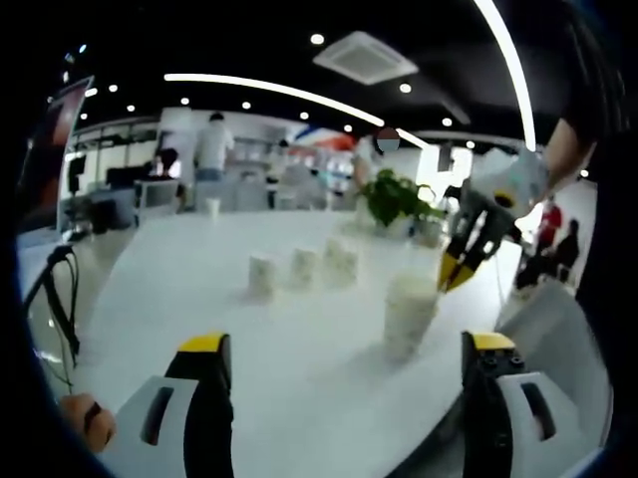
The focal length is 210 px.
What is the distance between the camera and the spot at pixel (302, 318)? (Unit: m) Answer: ~0.337 meters.
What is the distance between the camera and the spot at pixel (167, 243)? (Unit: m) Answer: ~0.513 meters.
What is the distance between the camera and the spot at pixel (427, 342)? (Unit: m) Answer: ~0.309 meters.
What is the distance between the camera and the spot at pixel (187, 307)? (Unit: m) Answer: ~0.288 meters.
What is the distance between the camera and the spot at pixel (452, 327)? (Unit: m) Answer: ~0.349 meters.
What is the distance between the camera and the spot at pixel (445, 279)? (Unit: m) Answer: ~0.239 meters.
